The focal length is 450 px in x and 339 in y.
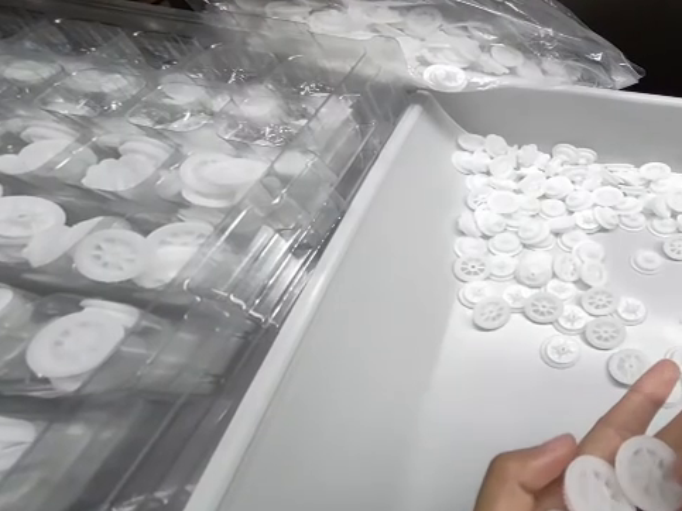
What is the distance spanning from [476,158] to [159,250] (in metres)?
0.229

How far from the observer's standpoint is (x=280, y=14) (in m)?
0.335

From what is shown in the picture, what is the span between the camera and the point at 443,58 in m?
0.313

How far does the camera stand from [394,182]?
0.327 m

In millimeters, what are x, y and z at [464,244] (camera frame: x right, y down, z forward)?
(87, -7, 348)

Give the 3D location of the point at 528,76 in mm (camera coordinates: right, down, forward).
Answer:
(131, -180, 309)

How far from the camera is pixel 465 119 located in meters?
0.372

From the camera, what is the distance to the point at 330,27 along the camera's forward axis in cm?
32.4

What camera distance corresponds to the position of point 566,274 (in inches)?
12.46

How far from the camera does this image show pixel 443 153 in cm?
36.3

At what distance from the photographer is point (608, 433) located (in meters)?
0.169

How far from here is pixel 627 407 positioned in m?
0.169

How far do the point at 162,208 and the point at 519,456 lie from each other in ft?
0.708

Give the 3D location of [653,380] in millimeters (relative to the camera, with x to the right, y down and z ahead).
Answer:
(119, 71, 169)

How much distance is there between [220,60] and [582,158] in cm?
28.1
